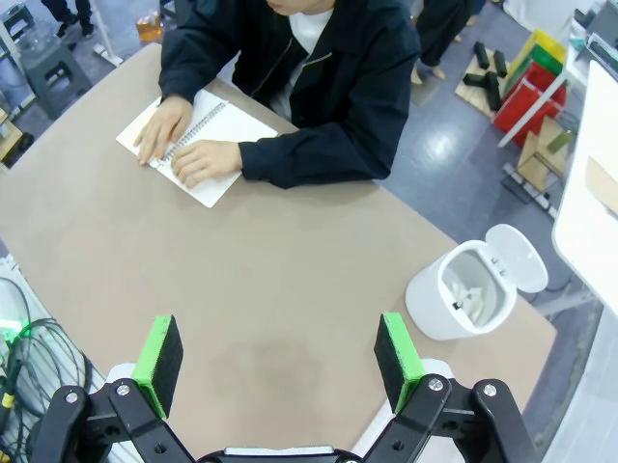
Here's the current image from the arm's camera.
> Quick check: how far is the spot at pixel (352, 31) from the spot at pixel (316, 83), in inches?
5.7 in
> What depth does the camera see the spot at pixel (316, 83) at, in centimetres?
67.1 cm
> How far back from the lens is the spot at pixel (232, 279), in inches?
22.8 in
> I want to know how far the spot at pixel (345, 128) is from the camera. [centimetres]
63.5 cm
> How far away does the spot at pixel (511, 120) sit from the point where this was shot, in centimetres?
184.4 cm
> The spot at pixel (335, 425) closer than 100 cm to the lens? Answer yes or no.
yes
